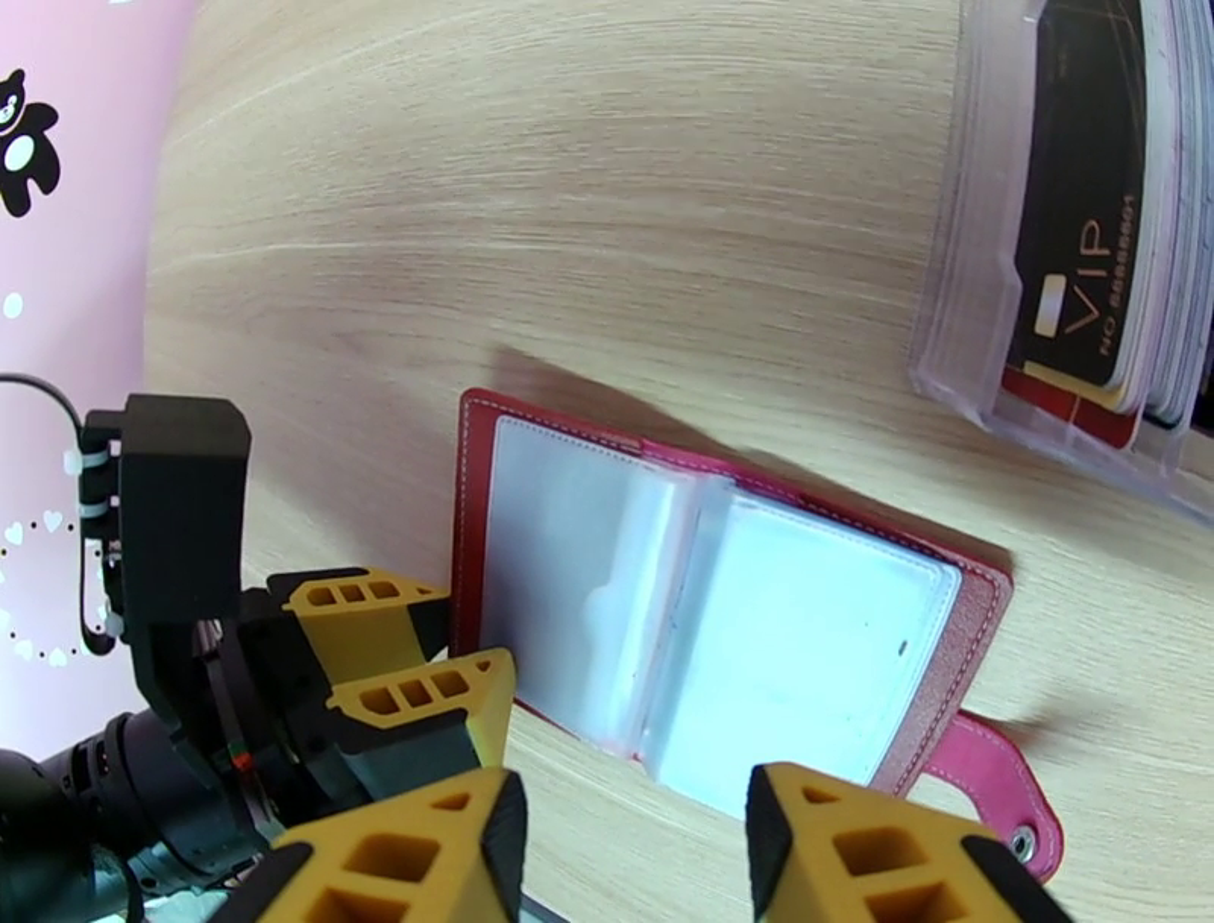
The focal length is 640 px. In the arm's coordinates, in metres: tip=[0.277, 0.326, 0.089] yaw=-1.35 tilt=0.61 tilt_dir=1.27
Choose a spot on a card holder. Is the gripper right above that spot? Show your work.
Card holder: pixel (697, 617)
Going straight down, the gripper lands at: (791, 628)
Offset right in the image ≈ -0.026 m
Offset up in the image ≈ -0.001 m
Image right, in the arm's axes = (cos(yaw), sin(yaw)) = (cos(-1.35), sin(-1.35)) = (0.219, -0.976)
Image up, in the arm's axes = (-sin(yaw), cos(yaw)) = (0.976, 0.219)
Move = offset right × image right + offset up × image up = -0.026 × (0.219, -0.976) + (-0.001) × (0.976, 0.219) = (-0.007, 0.025) m
Goal = tip + move = (0.277, 0.326) + (-0.007, 0.025) = (0.270, 0.351) m
Distance to move = √((-0.007)² + 0.025²) = 0.026 m
Lined up (within 0.02 m)? 0.026 ≥ 0.02, so no
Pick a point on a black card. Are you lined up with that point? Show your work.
Black card: pixel (1076, 248)
Going straight down, the gripper lands at: (791, 628)
Offset right in the image ≈ 0.058 m
Offset up in the image ≈ 0.085 m
Image right, in the arm's axes = (cos(yaw), sin(yaw)) = (cos(-1.35), sin(-1.35)) = (0.219, -0.976)
Image up, in the arm's axes = (-sin(yaw), cos(yaw)) = (0.976, 0.219)
Move = offset right × image right + offset up × image up = 0.058 × (0.219, -0.976) + 0.085 × (0.976, 0.219) = (0.096, -0.038) m
Goal = tip + move = (0.277, 0.326) + (0.096, -0.038) = (0.373, 0.288) m
Distance to move = √(0.096² + (-0.038)²) = 0.103 m
Lined up (within 0.02 m)? 0.103 ≥ 0.02, so no
